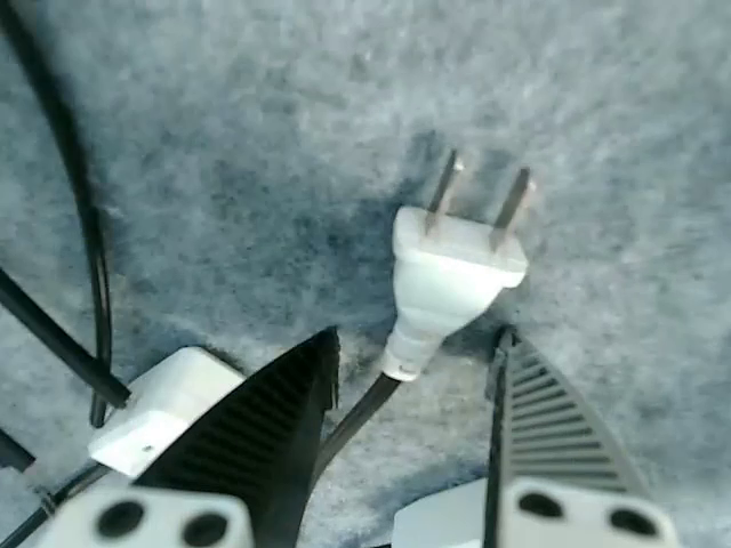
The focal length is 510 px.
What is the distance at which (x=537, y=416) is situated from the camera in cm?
9.6

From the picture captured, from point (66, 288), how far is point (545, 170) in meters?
0.12

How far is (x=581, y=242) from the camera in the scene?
0.12 meters

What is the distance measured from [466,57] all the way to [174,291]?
8.7 centimetres

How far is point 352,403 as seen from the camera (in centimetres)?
15.4

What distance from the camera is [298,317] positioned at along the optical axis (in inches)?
5.30

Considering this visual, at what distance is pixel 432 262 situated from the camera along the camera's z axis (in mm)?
103

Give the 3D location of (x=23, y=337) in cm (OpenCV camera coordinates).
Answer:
(-9.5, 1.7, 14.4)

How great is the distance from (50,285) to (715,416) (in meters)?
0.19

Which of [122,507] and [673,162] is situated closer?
[122,507]

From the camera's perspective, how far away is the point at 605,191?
110 millimetres

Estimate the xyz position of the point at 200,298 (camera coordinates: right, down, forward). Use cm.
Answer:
(-4.2, 0.6, 13.1)

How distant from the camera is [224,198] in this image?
113mm

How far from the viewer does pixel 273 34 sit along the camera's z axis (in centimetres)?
9.4

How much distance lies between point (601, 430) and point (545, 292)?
0.132 ft

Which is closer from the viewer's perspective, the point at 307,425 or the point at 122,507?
the point at 122,507

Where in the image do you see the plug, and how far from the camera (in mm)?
(457, 268), 104 mm
